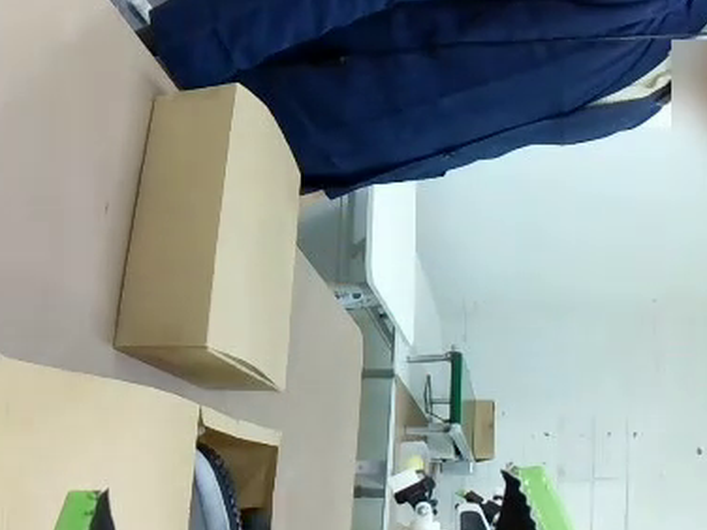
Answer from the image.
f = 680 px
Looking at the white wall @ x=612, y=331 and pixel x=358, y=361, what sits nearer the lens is pixel x=358, y=361.
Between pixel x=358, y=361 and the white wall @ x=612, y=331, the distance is 2.77 meters.
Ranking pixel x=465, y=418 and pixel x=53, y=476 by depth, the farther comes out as pixel x=465, y=418.
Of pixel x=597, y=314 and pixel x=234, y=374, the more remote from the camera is pixel x=597, y=314.
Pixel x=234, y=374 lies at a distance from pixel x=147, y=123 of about 0.24 meters.
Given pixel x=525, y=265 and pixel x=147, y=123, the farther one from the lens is pixel x=525, y=265.
